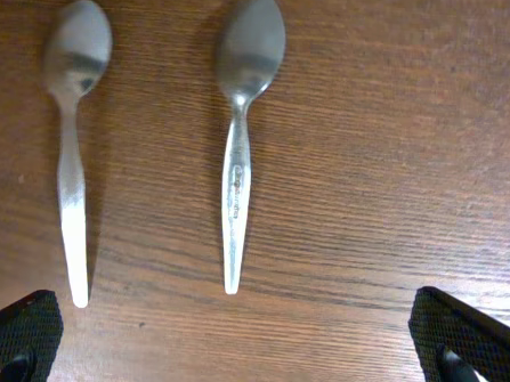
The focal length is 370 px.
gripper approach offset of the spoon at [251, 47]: 3 inches.
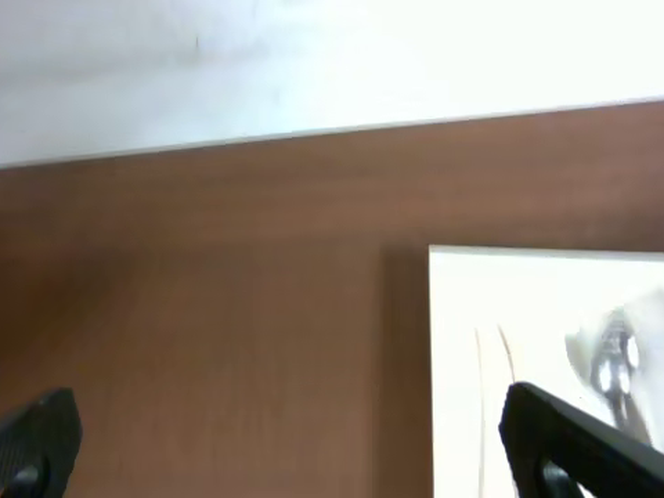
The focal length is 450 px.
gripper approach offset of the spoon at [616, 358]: 8 inches.
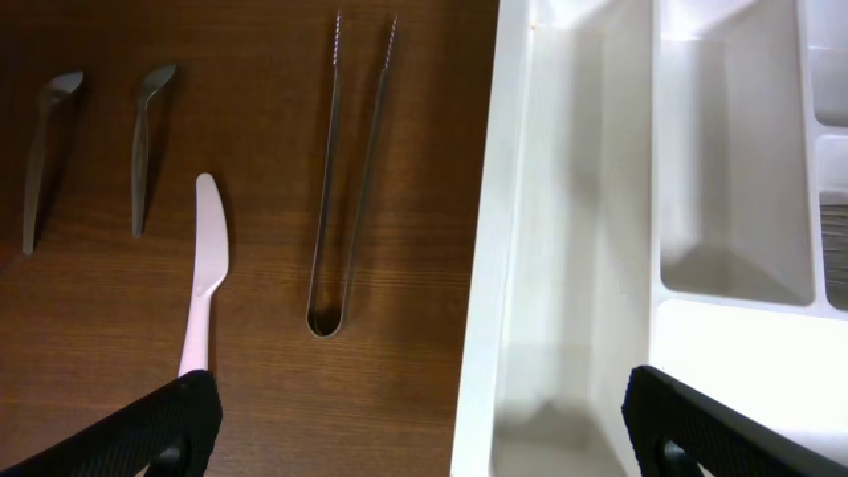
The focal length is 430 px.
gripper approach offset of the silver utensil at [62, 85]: 10 inches.
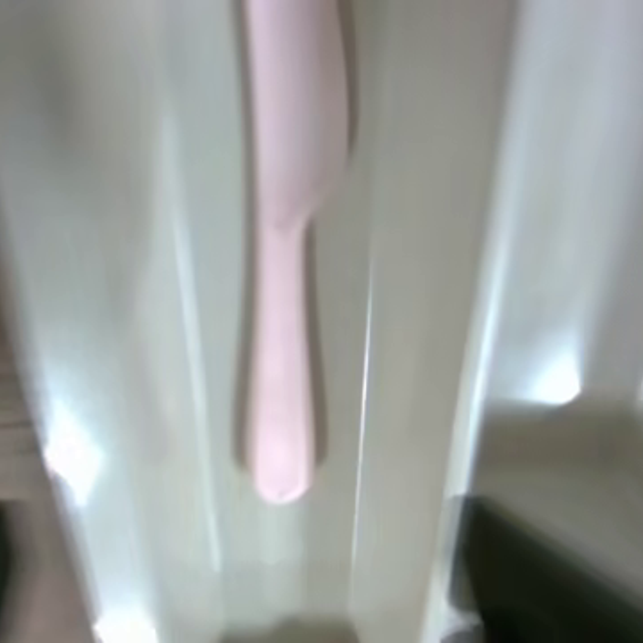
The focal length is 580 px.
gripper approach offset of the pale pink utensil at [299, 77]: 3 inches.
